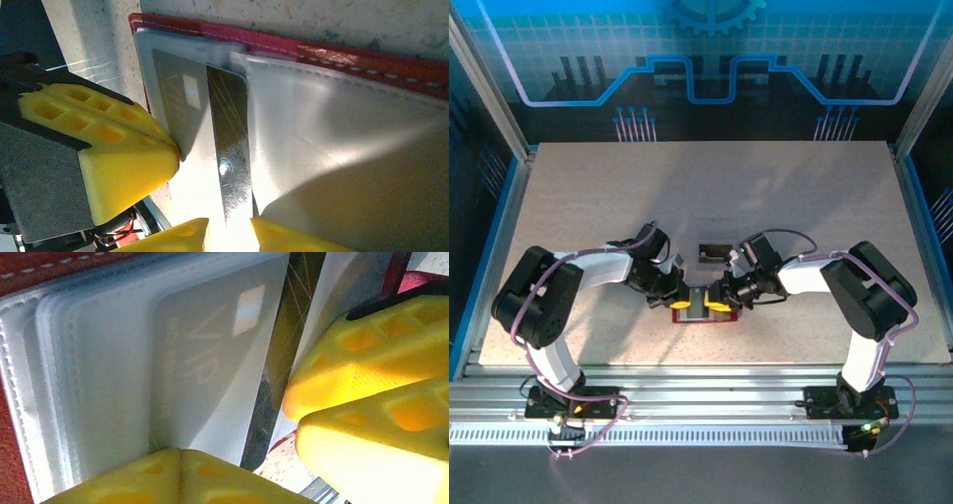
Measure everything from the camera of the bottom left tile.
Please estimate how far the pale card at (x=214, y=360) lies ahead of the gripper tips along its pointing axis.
About 0.009 m
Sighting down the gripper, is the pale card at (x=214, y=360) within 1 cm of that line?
No
